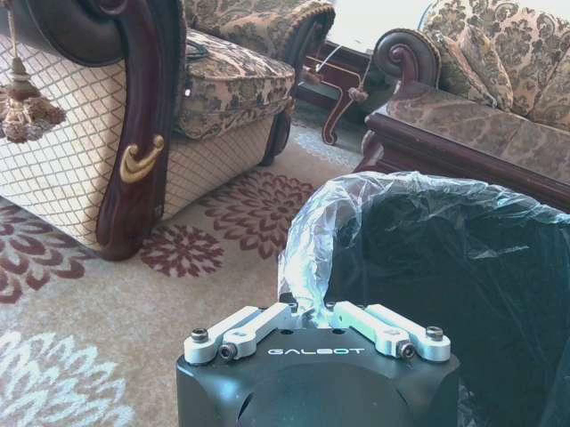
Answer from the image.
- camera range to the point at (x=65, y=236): 0.8 m
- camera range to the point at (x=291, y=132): 2.0 m
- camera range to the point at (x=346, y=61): 1.7 m
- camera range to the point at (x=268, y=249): 1.0 m
